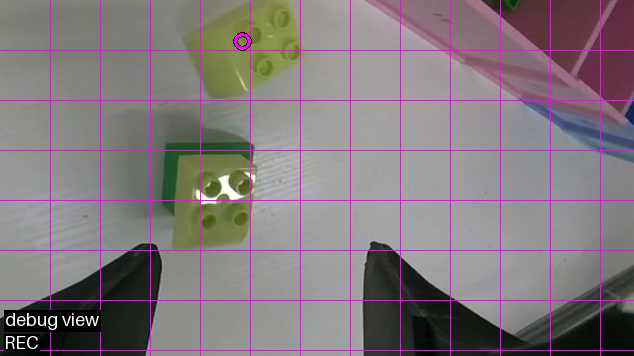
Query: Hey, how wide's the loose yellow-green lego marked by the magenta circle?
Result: 35 mm
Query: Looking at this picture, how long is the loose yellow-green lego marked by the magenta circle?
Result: 49 mm
